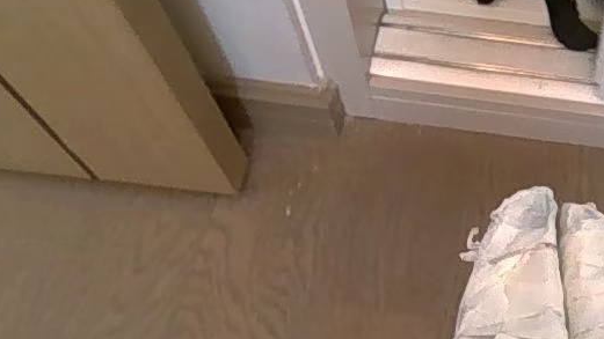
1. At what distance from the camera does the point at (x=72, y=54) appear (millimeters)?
Maybe 665 mm.
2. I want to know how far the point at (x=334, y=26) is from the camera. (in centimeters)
Approximately 75.1 cm.
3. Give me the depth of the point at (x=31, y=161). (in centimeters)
It's roughly 86.8 cm from the lens.
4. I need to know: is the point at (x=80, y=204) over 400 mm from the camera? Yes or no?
yes
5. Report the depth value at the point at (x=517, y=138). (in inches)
Somewhere near 32.6 in.
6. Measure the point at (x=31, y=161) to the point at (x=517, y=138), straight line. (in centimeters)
Estimated: 51.7 cm.
